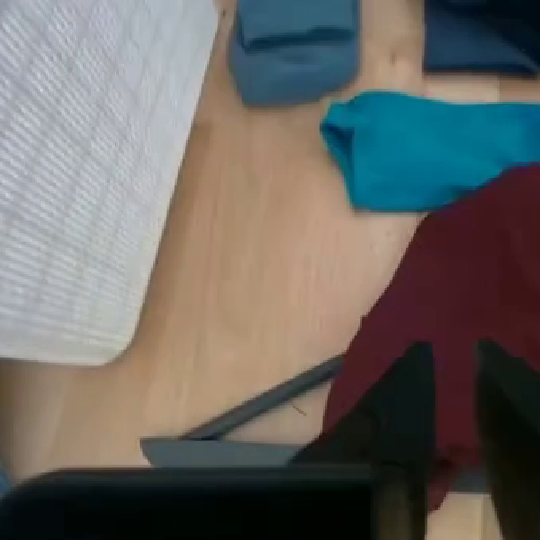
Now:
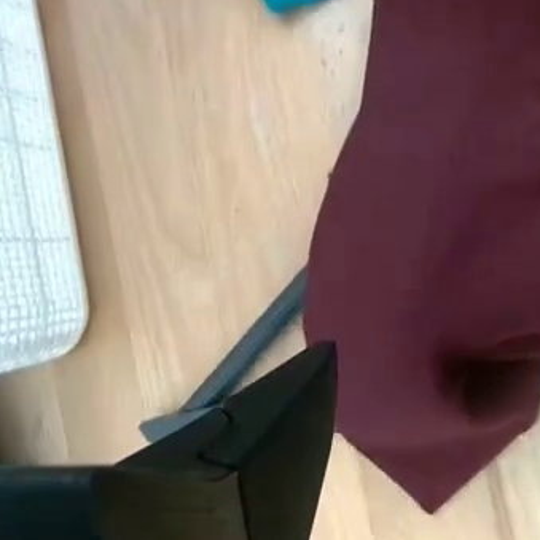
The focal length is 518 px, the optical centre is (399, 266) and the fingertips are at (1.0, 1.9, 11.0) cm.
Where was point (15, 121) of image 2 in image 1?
[133, 177]
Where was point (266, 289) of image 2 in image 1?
[279, 373]
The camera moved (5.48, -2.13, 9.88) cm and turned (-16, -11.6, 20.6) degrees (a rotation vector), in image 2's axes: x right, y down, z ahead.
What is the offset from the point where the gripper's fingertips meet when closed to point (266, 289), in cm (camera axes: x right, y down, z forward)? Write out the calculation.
Same point in image 1: (279, 373)
Lens distortion: small
Without the rotation = (279, 373) rotated by (16, 11.6, -20.6) degrees = (404, 244)
Shift in x = 404 − 266 = 138 px
Pixels from centre = 404 − 399 = 5 px
Depth = (focal length × move right − pixels from centre × move ahead) / shift = (518 × 5.48 − 5 × 9.88) / 138 = (2838.64 − 49.4) / 138 = 2789.24 / 138 = 20.2 cm
Right of the camera = (x − centre x) × depth / focal length = (266 − 399) × 20.2 / 518 = -5.2 cm
Down from the camera = (y − centre y) × depth / focal length = (289 − 266) × 20.2 / 518 = 0.9 cm
Offset = (right, down, depth) − fingertips = (-5.2, 0.9, 20.2) − (1.0, 1.9, 11.0) = (-6.2, -1.0, 9.2) cm
Between the fingers? no
